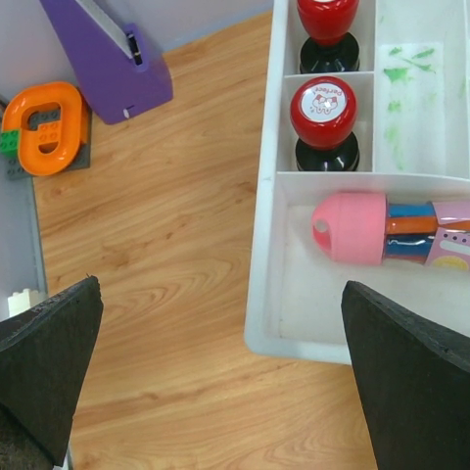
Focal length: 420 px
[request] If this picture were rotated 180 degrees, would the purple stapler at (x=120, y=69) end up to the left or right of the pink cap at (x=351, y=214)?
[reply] right
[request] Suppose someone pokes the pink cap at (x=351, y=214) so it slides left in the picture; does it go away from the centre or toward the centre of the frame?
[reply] toward the centre
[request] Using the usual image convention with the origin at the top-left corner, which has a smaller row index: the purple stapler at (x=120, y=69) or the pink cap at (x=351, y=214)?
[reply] the purple stapler
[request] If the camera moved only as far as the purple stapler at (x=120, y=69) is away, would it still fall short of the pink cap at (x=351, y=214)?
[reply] no
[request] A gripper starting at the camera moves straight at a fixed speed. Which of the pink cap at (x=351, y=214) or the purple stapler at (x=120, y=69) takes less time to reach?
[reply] the pink cap
